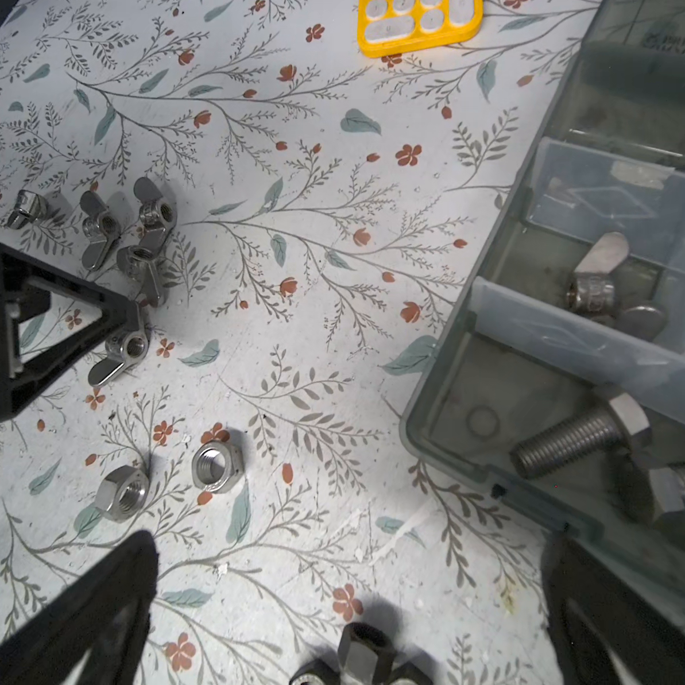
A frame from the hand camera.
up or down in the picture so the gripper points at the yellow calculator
Head up to aim at the yellow calculator.
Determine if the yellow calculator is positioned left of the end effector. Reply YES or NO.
NO
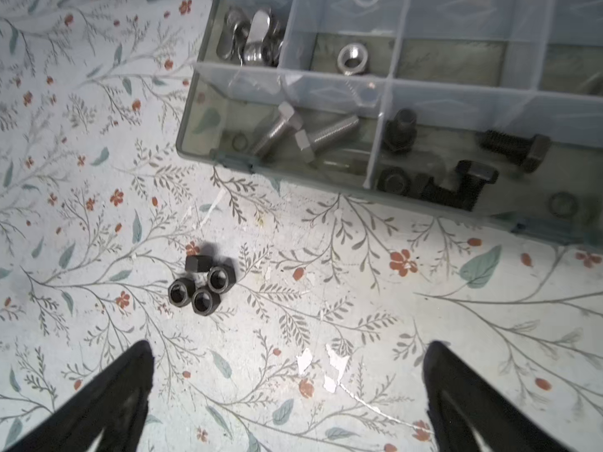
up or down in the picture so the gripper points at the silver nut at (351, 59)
Head up to aim at the silver nut at (351, 59).
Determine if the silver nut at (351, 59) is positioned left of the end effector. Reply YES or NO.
NO
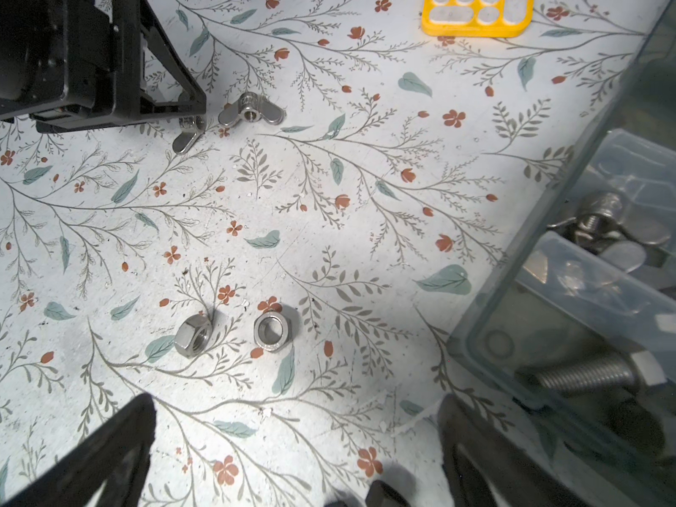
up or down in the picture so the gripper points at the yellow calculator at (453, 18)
Head up to aim at the yellow calculator.
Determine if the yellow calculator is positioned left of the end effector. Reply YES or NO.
NO
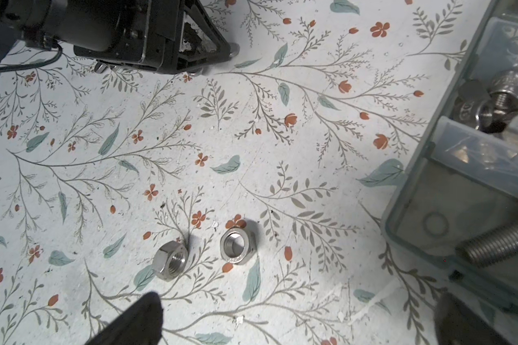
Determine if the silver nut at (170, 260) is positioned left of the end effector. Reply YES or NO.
YES
